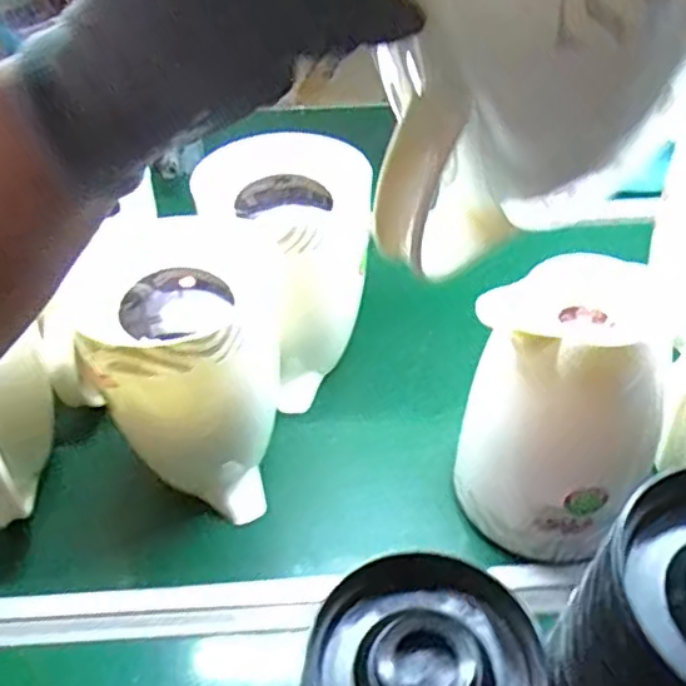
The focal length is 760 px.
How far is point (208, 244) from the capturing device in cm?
70.3

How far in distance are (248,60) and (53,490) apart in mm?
461

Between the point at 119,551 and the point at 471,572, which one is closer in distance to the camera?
the point at 471,572

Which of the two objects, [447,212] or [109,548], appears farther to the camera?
[109,548]

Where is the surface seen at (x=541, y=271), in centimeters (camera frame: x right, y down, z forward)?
(15.0, -5.4, 57.6)

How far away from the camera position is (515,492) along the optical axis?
2.034 feet

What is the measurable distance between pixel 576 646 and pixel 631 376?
0.188 m

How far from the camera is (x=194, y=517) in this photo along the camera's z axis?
701mm

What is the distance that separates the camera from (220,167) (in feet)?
2.339

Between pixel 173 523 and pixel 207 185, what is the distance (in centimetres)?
30.8

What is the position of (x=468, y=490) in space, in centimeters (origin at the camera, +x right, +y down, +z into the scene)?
(11.2, 13.1, 67.8)

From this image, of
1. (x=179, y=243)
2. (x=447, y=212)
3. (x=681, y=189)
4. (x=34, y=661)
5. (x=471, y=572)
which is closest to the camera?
(x=447, y=212)

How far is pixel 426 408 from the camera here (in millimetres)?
777

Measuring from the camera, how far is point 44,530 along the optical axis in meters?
0.675

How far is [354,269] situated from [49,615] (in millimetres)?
420

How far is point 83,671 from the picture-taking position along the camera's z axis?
60.8 centimetres

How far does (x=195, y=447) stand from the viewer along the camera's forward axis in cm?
68.0

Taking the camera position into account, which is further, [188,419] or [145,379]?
[188,419]

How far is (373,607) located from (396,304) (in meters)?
0.352

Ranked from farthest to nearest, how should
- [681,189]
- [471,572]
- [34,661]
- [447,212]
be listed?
[681,189], [34,661], [471,572], [447,212]

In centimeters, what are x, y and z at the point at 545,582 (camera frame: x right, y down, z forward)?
(17.0, 20.2, 64.1)

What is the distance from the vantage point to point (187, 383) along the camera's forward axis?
58.1 cm

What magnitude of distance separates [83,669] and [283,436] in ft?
0.882
